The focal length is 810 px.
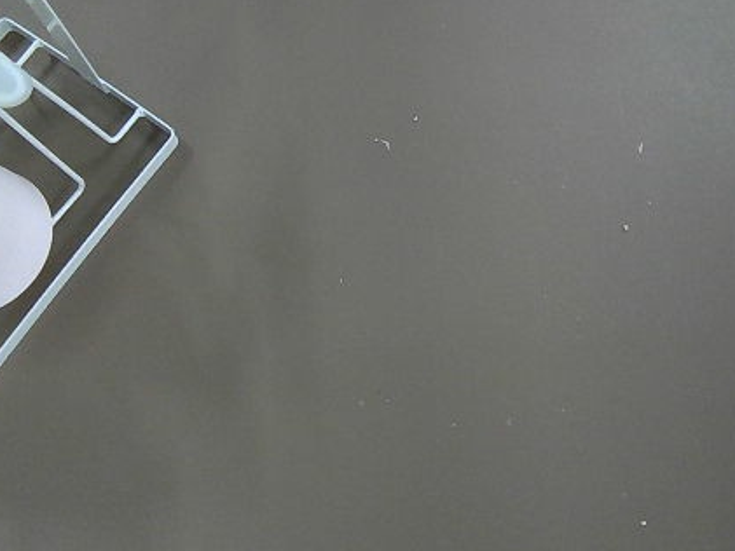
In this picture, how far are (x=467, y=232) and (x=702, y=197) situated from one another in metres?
0.155

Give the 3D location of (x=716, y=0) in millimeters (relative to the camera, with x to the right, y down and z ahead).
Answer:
(238, -187, 537)

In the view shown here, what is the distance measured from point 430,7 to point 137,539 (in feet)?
1.207

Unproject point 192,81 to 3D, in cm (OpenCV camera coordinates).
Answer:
(-10.9, -12.2, 50.7)

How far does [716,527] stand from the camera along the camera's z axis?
47.3 cm

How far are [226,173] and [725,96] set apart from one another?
0.329 meters

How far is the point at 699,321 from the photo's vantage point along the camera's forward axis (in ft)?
1.625

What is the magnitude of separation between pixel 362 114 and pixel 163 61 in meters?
0.129

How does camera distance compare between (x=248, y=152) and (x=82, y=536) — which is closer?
(x=82, y=536)

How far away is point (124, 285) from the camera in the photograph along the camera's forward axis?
48.2 centimetres

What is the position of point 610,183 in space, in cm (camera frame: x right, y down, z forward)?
(15.4, -5.8, 50.9)

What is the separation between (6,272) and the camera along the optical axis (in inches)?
14.89

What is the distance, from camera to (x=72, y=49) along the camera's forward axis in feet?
1.491

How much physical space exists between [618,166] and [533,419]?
0.170 m

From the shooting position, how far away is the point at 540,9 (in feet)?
1.735

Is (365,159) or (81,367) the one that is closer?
(81,367)

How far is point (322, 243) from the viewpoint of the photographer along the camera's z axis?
49.2cm

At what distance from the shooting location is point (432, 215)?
19.65 inches

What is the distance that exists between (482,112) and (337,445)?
225 mm

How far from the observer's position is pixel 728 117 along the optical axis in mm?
522

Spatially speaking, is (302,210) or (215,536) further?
(302,210)
